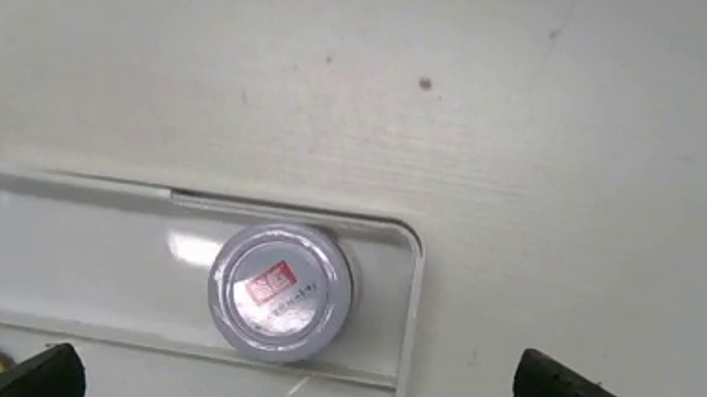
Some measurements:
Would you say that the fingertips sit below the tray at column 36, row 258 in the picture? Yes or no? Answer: Yes.
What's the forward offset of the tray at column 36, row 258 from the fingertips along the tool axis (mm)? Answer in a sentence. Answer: The gripper's remaining advance to be level with the tray at column 36, row 258 is 193 millimeters.
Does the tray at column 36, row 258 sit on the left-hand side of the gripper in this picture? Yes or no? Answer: Yes
